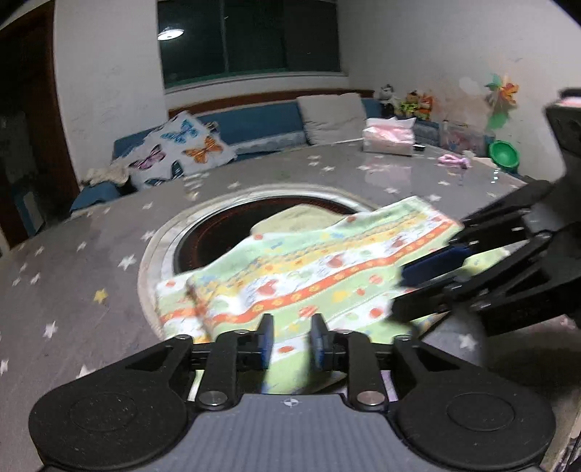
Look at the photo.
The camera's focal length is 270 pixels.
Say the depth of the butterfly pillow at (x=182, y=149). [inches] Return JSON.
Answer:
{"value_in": 53.2}
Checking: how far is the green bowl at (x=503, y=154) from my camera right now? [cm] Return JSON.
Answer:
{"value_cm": 140.2}
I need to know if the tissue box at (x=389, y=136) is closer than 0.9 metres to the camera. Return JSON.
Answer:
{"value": true}
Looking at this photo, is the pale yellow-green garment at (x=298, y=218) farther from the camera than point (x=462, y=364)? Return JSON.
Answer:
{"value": true}
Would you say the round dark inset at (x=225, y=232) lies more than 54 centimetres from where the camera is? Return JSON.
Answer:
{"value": false}
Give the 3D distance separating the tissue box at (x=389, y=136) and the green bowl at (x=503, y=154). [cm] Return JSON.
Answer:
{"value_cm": 159.3}
